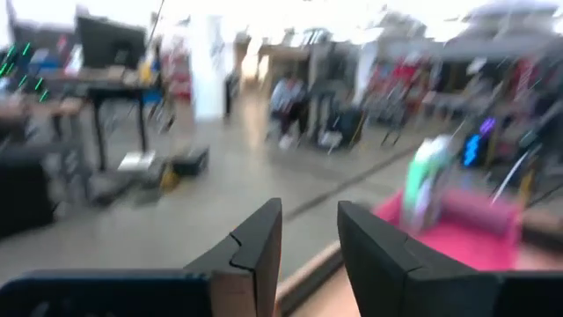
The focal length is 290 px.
How far is point (38, 254) from where the picture was taken? (in metres) Digits only. 1.72
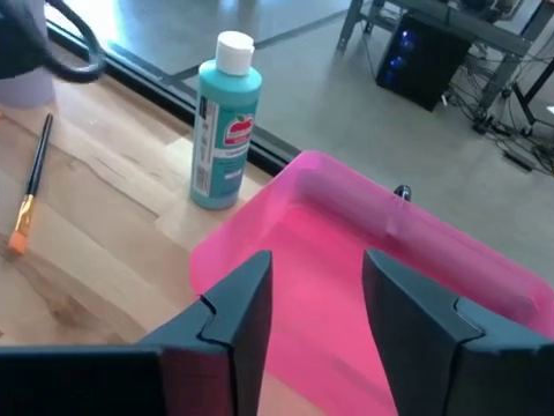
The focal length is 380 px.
How far is point (383, 227) from where the picture was taken? (in metres) Digits only. 0.37
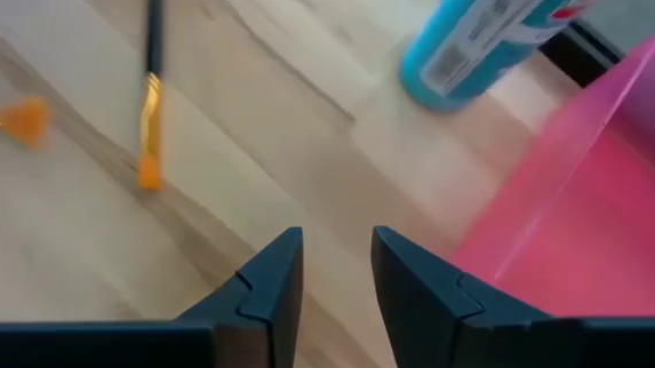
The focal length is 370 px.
How far is point (374, 62) from where the picture was taken? (in metres) Digits only. 0.22
